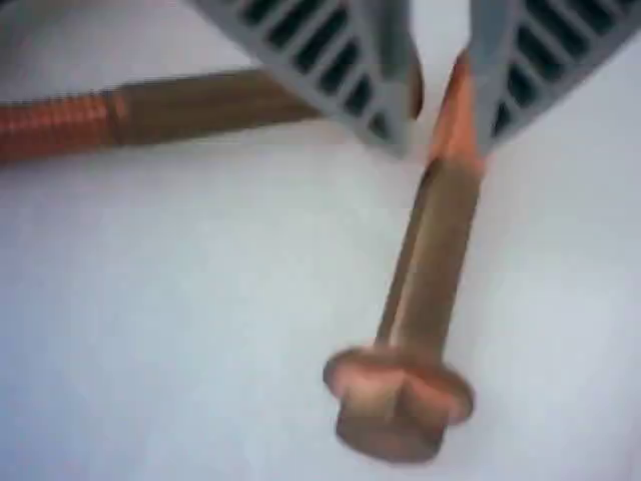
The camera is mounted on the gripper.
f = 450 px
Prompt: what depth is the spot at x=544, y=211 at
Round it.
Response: 15 centimetres, roughly.

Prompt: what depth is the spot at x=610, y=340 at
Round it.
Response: 16 centimetres, roughly.

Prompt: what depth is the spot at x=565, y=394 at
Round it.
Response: 16 centimetres, roughly.

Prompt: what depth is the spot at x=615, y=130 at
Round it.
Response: 14 centimetres, roughly.

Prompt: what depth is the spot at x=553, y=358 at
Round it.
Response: 16 centimetres, roughly.

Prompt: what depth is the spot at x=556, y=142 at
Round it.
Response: 14 centimetres, roughly.

